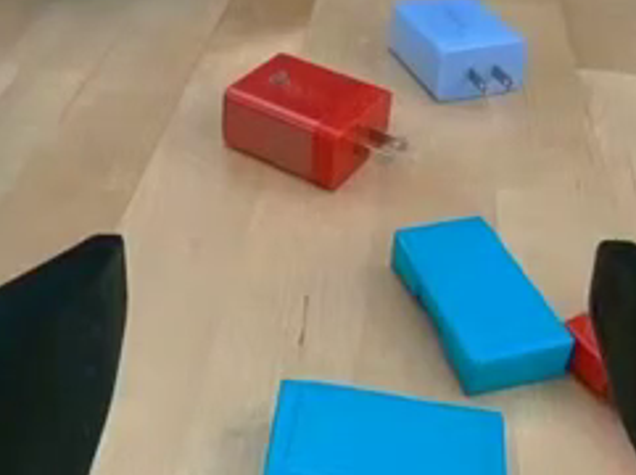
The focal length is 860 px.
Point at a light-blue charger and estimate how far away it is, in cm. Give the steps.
Location: (460, 48)
Endpoints: (394, 52), (523, 43)
Size in pixels = √((523 - 394)² + (52 - 43)²) = 129 px
True size ≈ 6.3 cm
Depth = focal length × true size / size in pixels = 860 × 6.3 / 129 = 42.0 cm
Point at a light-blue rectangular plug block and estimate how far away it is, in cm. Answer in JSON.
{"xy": [389, 460], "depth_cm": 22.4}
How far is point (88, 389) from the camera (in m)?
0.092
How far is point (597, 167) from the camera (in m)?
0.366
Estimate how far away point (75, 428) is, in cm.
8.9
